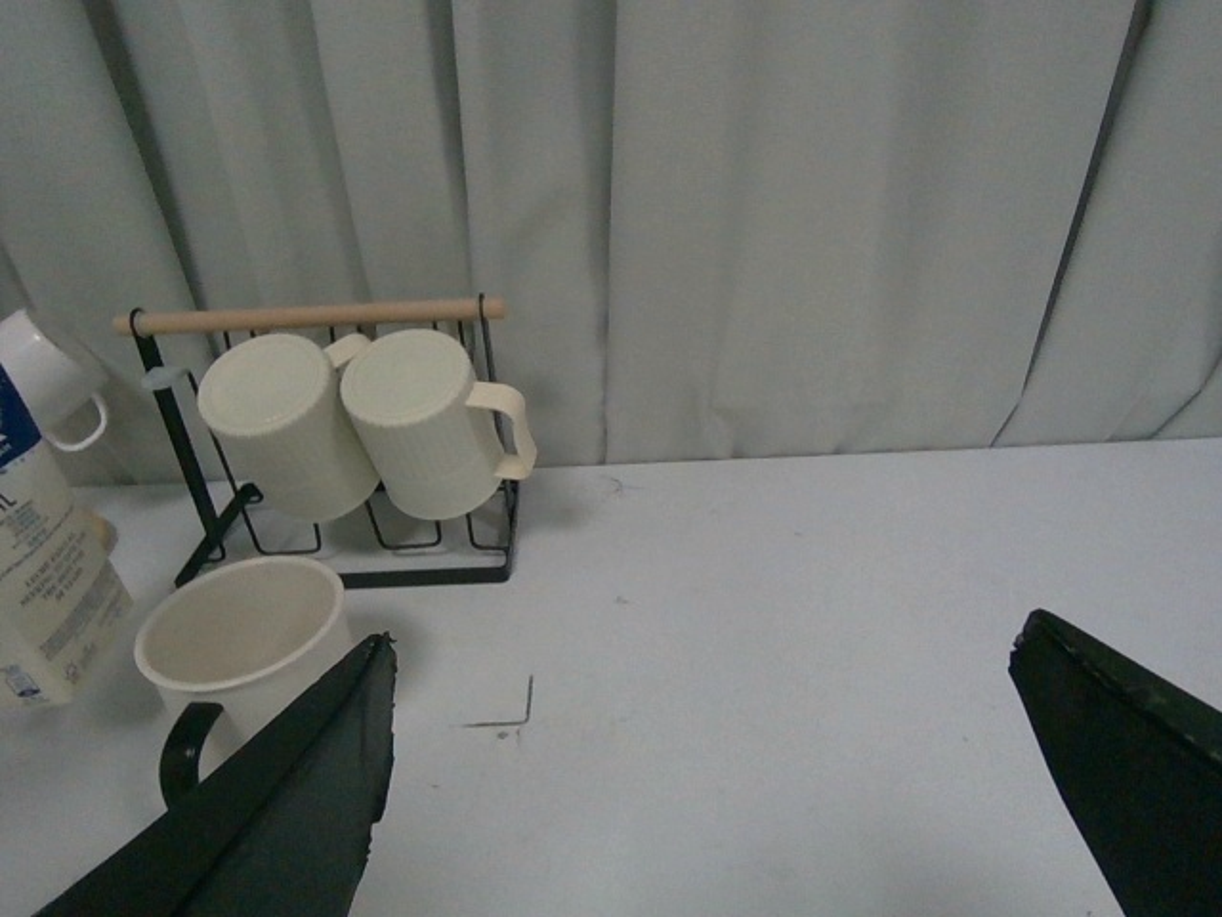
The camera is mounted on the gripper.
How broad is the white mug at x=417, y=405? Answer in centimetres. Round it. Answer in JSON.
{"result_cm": 9}
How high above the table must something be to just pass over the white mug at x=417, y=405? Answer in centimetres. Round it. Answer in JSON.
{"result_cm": 17}
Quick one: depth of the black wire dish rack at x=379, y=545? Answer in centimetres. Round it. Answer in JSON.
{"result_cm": 54}
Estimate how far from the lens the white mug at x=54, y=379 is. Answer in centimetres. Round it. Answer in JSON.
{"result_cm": 48}
